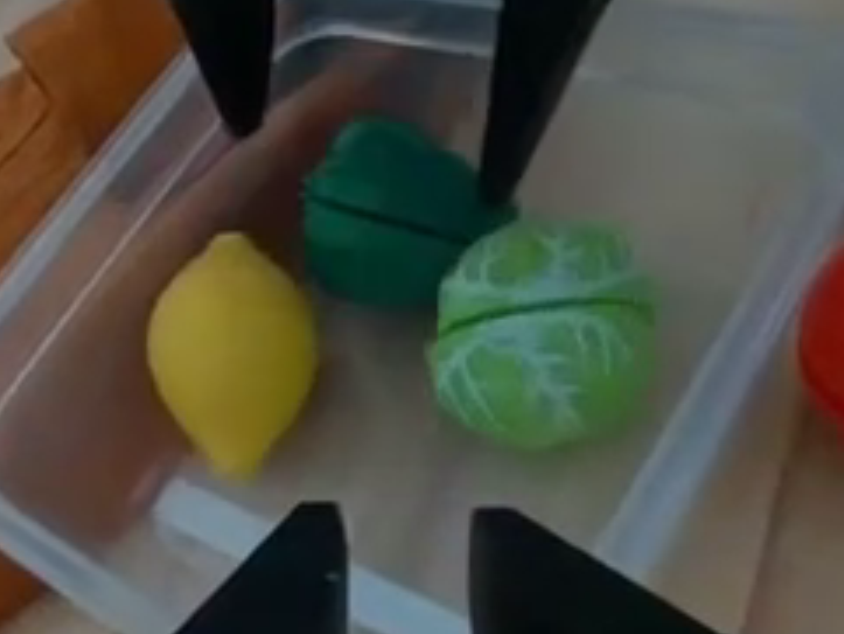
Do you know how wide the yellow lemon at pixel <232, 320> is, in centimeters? About 4.7 centimeters across.
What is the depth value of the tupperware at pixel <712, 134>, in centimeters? The tupperware at pixel <712, 134> sits about 30.5 centimeters away.
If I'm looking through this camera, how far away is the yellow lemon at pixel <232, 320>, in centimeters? 27.9 centimeters from the camera.
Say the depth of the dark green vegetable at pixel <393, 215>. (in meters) 0.277 meters or so.
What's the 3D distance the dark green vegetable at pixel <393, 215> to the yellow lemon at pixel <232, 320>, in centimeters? Just about 4.7 centimeters.
